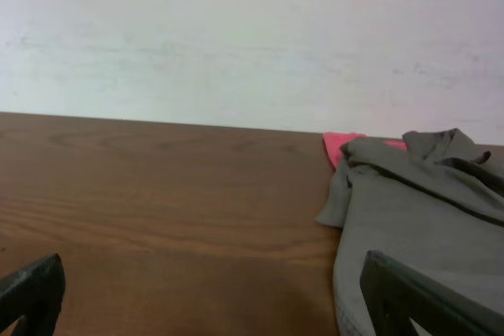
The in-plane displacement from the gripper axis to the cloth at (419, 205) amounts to 230 mm to the right and 106 mm down.
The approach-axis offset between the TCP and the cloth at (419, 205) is 214 mm.
